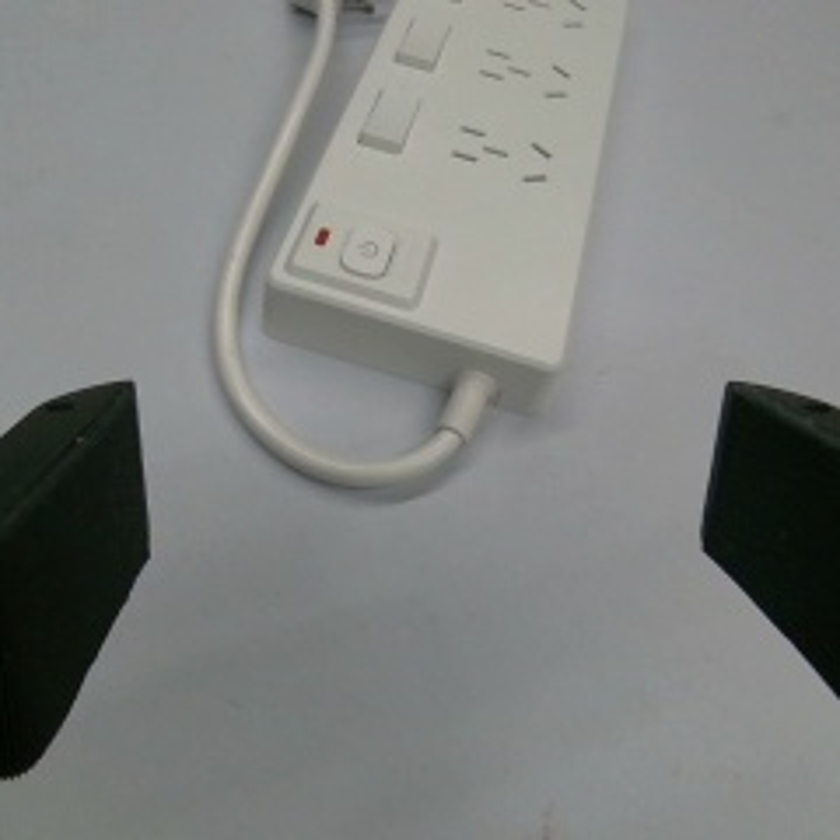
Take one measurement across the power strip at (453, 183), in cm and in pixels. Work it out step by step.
Real span ~ 8.4 cm
Edge pixels: (321, 157), (589, 210)
Apparent span = sqrt((589 - 321)**2 + (210 - 157)**2) = 273 px
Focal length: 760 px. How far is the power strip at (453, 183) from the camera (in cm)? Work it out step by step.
Distance from the camera = focal length * real span / apparent span = 760 * 8.4 / 273 = 23.4 cm
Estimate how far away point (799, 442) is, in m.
0.087
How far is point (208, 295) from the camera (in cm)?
23.1
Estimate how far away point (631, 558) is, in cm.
20.5
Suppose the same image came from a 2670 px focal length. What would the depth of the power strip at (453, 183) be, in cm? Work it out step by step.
Distance from the camera = focal length * real span / apparent span = 2670 * 8.4 / 273 = 82.2 cm
